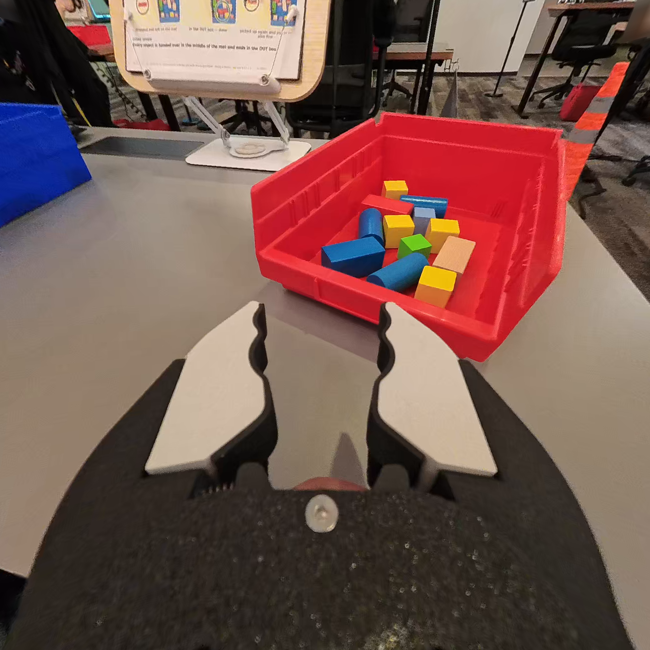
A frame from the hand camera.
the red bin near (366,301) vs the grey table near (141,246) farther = the grey table
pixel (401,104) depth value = 358.8 centimeters
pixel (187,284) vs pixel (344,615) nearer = pixel (344,615)
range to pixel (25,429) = 19.7 centimeters
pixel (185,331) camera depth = 25.6 centimeters
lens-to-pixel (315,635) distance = 3.7 centimeters
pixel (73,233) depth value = 37.2 centimeters
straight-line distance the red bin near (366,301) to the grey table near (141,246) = 31.2 centimeters
